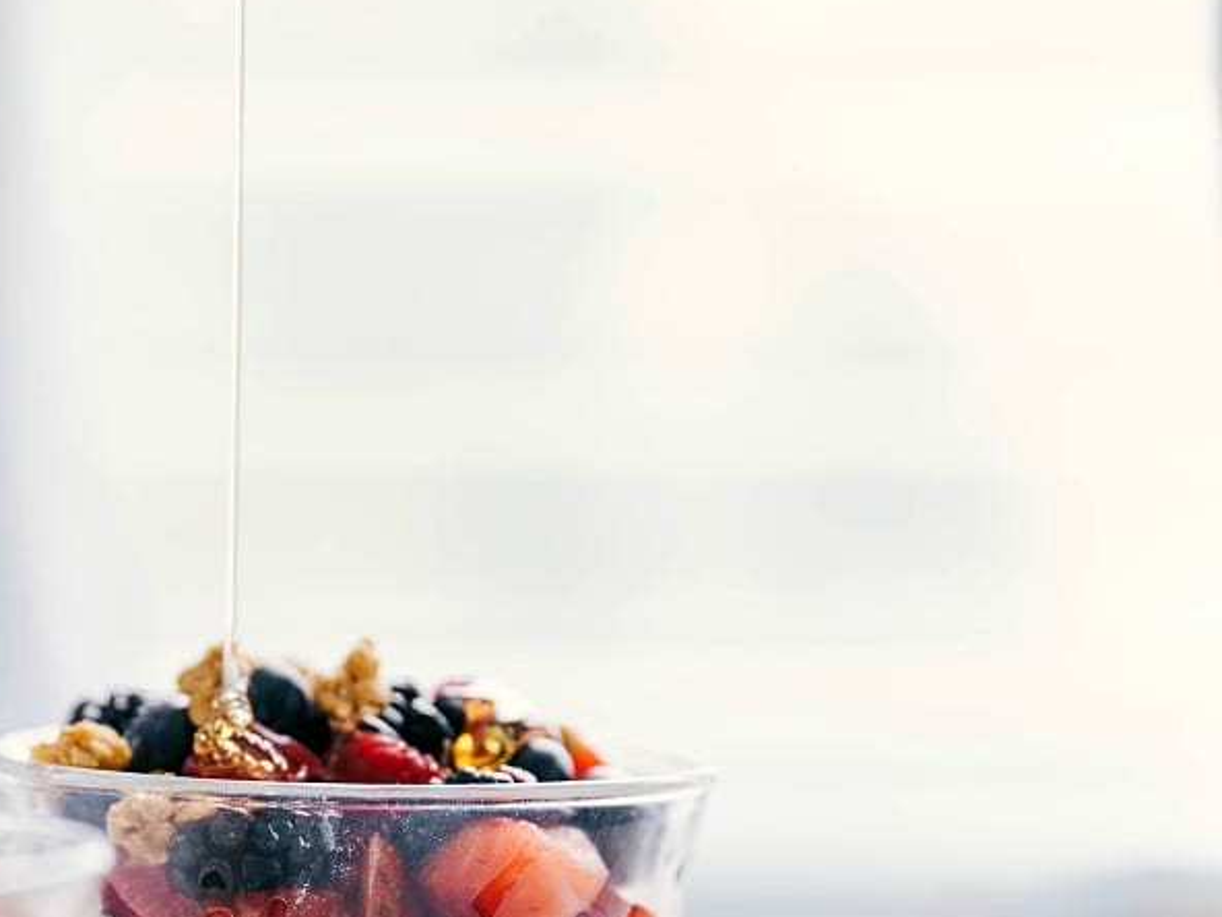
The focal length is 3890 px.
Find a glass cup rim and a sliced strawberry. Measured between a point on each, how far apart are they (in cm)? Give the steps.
Glass cup rim: pixel (347, 792), depth: about 44.3 cm
Sliced strawberry: pixel (510, 882), depth: about 44.6 cm
Difference in the image plane: about 2.1 cm
Depth difference = 44.6 - 44.3 = 0.3 cm
Distance = sqrt(difference in the image plane^2 + depth difference^2) = sqrt(2.1^2 + 0.3^2) = 2.1 cm
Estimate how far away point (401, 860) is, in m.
0.447
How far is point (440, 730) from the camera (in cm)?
47.1
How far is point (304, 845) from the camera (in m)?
0.446
